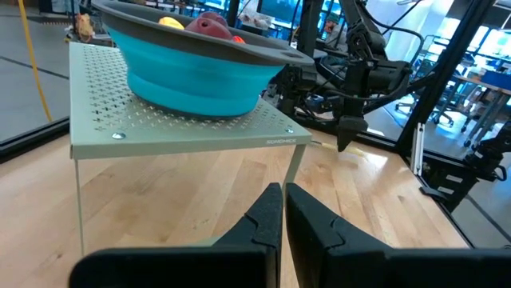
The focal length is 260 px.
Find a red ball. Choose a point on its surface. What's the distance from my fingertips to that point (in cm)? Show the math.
Where the fingertips would meet: pixel (281, 192), depth: about 11.0 cm
Red ball: pixel (204, 26), depth: about 20.2 cm
Forward = object depth - fingertip depth = 20.2 - 11.0 = 9.2 cm
Right of the fingertips: about -5.1 cm
Down from the fingertips: about -11.3 cm
Distance = sqrt(forward^2 + right^2 + down^2) = sqrt(9.2^2 + (-5.1)^2 + (-11.3)^2) = 15.4 cm
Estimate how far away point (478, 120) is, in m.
4.035
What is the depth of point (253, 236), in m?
0.063
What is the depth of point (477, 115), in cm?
408.8
